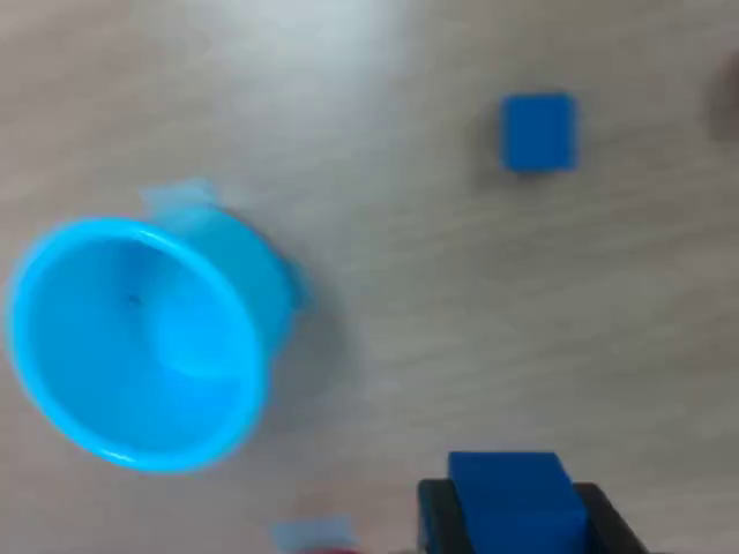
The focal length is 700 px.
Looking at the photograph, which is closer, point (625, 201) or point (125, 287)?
point (625, 201)

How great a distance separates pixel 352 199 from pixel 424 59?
65 millimetres

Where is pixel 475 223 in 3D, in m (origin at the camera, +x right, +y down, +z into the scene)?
(0.046, -0.024, 0.303)

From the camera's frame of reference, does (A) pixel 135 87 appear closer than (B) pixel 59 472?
Yes

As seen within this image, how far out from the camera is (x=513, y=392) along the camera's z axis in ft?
1.057

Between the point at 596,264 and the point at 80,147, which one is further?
the point at 80,147

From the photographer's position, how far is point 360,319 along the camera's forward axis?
0.325 metres

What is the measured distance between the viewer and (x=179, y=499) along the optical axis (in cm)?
37.2

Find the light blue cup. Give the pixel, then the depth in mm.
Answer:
(137, 345), 335 mm

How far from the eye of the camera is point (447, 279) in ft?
1.024

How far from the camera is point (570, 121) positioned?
10.18 inches

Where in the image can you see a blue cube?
(508,501)

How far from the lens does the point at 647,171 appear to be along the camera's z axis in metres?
0.284

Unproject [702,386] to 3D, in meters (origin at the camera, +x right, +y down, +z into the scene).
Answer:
(0.143, 0.046, 0.306)

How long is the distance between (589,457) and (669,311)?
0.254 ft

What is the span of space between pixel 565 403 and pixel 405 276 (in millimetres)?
92

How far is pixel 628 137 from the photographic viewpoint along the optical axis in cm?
28.2

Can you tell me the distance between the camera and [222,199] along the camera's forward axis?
0.319 m

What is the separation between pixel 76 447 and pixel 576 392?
25.5cm
